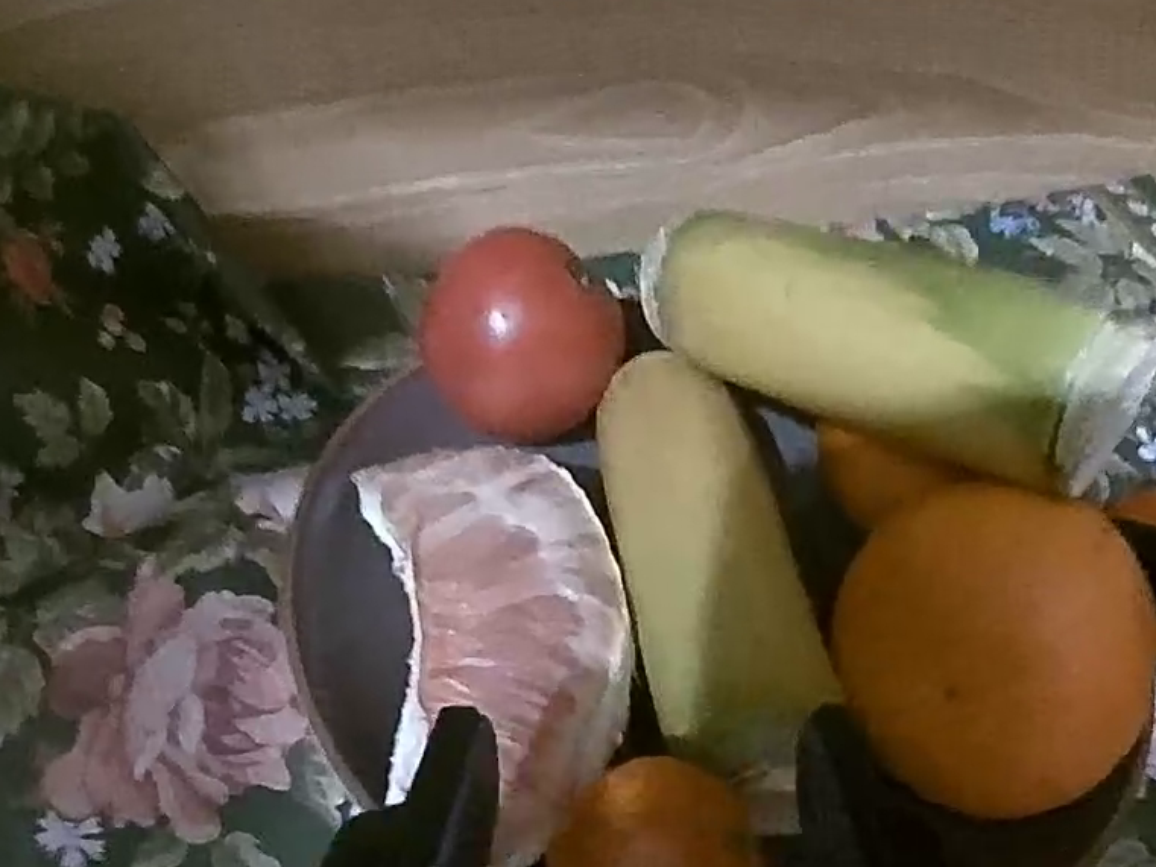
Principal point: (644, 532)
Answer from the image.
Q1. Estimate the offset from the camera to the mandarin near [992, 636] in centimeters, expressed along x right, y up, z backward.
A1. (5.6, -2.3, -14.5)

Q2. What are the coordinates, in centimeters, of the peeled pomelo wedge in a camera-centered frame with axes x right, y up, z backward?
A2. (-2.9, -1.3, -17.8)

